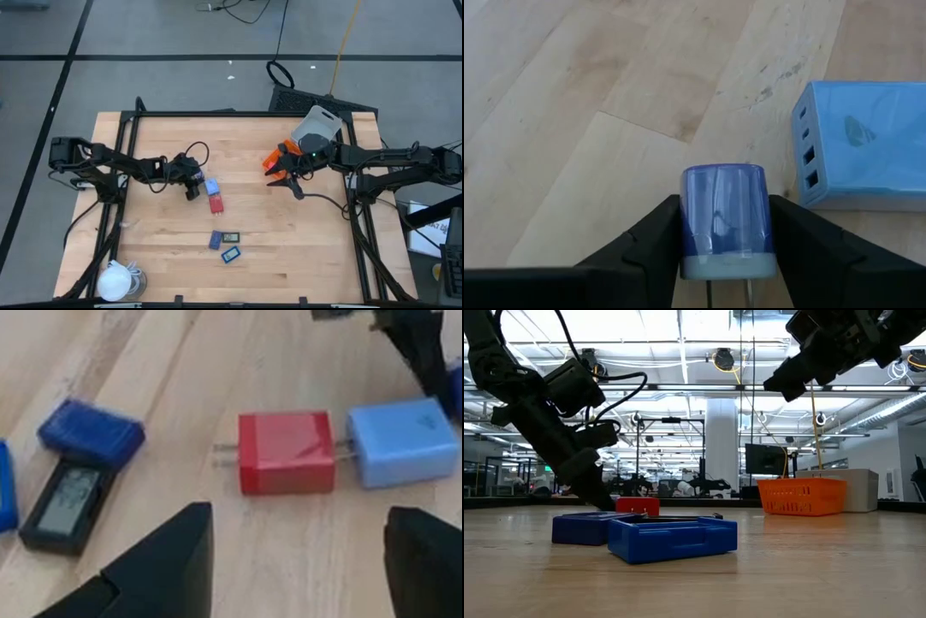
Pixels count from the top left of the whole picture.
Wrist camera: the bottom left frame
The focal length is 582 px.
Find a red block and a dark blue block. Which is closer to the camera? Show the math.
Red block: pixel (287, 452), depth ≈ 33.3 cm
Dark blue block: pixel (91, 432), depth ≈ 36.9 cm
Compare the depths: 33.3 < 36.9
Closer: red block
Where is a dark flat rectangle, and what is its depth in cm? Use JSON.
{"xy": [68, 504], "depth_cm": 33.5}
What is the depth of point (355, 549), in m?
0.32
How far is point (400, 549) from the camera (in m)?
0.10
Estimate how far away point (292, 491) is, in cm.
34.1
